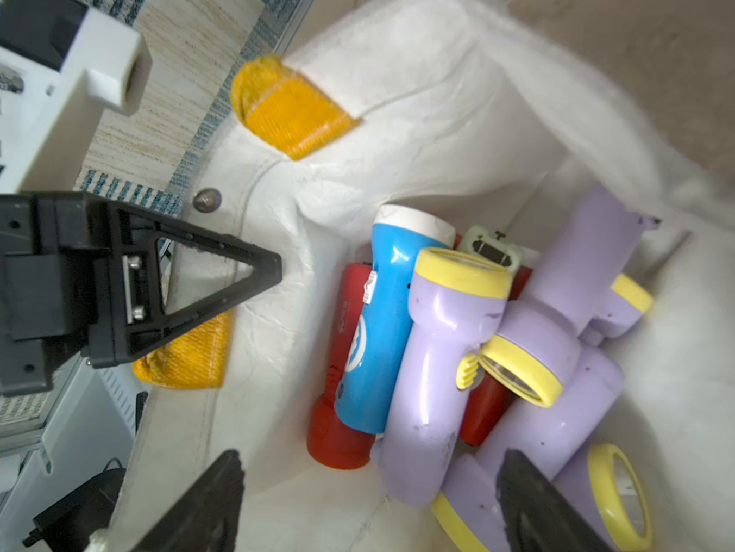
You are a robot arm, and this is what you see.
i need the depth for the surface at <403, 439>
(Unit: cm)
18.2 centimeters or so.

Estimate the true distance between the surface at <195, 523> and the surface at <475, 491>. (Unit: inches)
About 6.4 inches apart.

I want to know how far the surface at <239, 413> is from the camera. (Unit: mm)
The depth is 186 millimeters.

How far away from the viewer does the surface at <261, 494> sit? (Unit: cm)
It's 19.0 centimeters away.

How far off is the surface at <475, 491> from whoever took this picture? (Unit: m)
Around 0.192 meters.

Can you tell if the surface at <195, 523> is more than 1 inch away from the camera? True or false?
true

